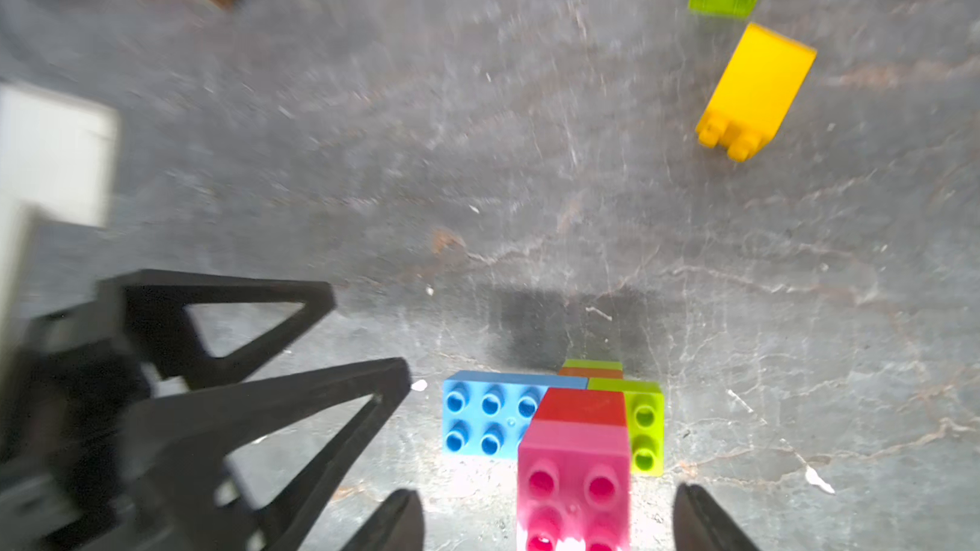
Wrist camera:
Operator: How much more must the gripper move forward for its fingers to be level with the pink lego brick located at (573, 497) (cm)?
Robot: About 1 cm
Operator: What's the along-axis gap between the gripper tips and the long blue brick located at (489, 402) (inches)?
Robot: About 3 in
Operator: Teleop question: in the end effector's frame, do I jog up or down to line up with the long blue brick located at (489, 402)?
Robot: Down
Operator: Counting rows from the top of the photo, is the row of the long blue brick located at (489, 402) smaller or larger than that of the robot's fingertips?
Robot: Smaller
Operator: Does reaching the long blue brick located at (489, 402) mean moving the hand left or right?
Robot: Left
